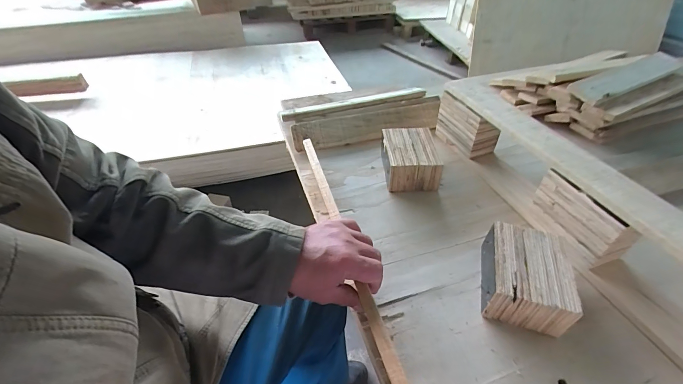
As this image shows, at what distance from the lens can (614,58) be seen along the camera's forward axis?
97.8 centimetres

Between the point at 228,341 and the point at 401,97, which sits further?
the point at 401,97

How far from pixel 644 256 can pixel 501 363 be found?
29.5 cm

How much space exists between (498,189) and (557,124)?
36.7cm

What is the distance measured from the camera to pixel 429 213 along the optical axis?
0.564m

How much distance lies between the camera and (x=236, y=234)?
1.198 feet

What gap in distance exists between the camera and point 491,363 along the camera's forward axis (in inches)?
14.64

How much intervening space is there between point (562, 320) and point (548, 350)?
0.149 ft

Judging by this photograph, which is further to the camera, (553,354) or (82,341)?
(553,354)

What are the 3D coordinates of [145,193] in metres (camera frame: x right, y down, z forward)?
(-0.219, 0.002, 0.355)

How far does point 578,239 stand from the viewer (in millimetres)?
452

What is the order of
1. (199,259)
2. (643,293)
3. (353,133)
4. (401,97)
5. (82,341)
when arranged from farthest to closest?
(401,97) > (353,133) > (643,293) > (199,259) > (82,341)

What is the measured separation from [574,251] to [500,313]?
16.7cm

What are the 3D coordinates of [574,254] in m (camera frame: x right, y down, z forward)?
(0.339, 0.090, 0.463)

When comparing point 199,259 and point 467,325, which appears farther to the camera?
point 467,325

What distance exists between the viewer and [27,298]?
6.21 inches

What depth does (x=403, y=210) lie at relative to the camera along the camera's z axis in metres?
0.569

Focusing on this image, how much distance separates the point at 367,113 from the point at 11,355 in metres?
0.711

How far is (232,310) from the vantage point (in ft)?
1.560

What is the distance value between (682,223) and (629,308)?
0.428 ft

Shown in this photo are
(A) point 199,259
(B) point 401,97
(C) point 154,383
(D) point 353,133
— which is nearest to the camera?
(C) point 154,383

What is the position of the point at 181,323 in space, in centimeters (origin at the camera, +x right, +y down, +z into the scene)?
(-21.3, 17.5, 42.3)

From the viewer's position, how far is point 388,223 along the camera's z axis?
542mm
